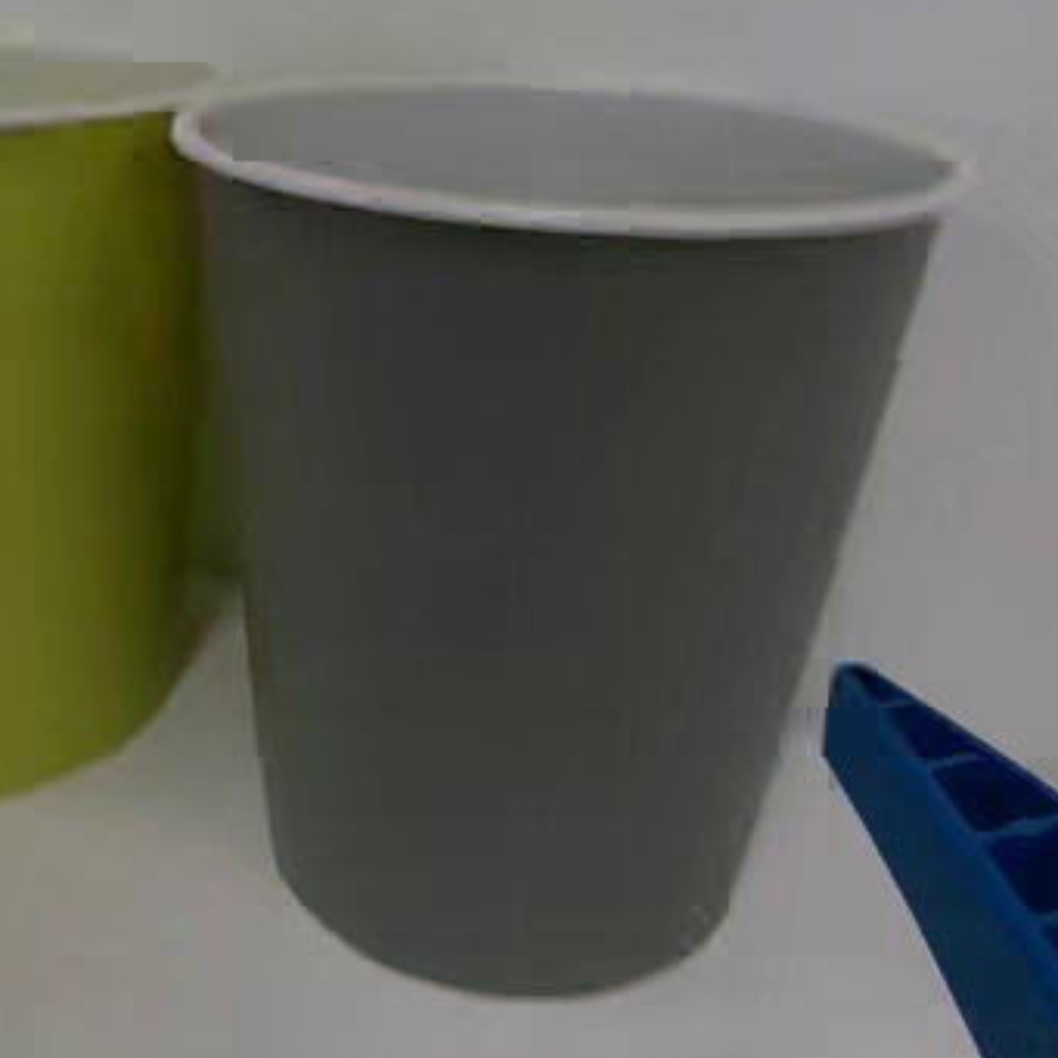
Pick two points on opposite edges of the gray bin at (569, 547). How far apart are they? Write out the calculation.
Actual size ≈ 27.6 cm
Edge pixels: (567, 91), (567, 997)
Size in pixels = 997 - 91 = 906 px
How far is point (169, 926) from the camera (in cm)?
35.7
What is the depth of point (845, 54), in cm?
37.8
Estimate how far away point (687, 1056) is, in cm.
32.2
